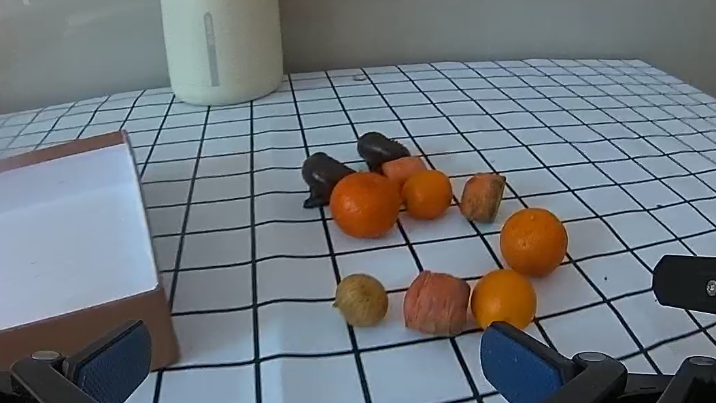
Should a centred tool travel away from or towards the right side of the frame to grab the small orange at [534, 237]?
Towards
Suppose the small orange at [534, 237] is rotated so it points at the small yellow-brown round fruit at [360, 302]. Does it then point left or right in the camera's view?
Left
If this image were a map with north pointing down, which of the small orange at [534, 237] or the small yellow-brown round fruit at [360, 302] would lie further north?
The small yellow-brown round fruit
